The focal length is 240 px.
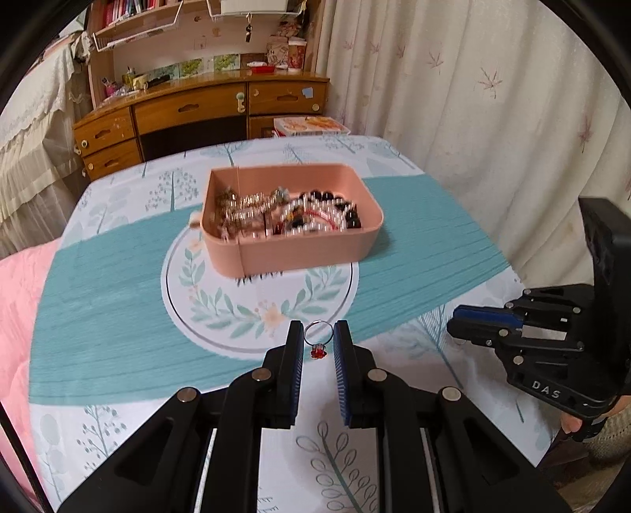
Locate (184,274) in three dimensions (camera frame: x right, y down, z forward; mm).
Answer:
(-130, 6, 220)

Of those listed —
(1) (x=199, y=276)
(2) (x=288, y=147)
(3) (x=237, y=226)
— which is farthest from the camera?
(2) (x=288, y=147)

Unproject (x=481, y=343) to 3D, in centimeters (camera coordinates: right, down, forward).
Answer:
(12.1, 5.5, 13.9)

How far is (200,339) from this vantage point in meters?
0.182

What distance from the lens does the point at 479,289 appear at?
9.69 inches

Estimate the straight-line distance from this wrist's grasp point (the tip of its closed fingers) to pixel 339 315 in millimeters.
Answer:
84

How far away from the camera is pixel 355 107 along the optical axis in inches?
31.38

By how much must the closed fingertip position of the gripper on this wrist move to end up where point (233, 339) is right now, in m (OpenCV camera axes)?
(-0.066, 0.025, 0.056)

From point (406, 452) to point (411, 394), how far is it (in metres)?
0.025

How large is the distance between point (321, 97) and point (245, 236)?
0.955 meters

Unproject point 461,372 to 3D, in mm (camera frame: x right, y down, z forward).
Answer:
(139, 98, 181)

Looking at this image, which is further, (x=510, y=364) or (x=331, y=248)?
(x=331, y=248)

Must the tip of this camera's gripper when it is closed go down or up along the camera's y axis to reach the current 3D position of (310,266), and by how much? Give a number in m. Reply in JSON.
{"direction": "up", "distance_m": 0.036}

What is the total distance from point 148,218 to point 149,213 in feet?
0.040

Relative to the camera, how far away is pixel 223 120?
0.871 m

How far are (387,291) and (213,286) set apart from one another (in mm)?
169

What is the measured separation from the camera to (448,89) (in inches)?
13.69

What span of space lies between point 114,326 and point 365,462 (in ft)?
0.824

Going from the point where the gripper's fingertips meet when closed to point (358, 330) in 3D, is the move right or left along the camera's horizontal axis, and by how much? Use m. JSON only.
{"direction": "right", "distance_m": 0.039}

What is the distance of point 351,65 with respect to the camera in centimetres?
68.3

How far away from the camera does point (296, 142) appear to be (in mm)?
431

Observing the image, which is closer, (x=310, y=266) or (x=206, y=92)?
(x=310, y=266)

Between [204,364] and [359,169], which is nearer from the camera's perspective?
[204,364]

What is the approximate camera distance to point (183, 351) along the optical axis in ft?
0.567

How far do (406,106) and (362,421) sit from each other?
705 mm

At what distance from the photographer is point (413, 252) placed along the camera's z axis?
0.271m

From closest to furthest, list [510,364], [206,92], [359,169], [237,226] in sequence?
1. [510,364]
2. [237,226]
3. [359,169]
4. [206,92]
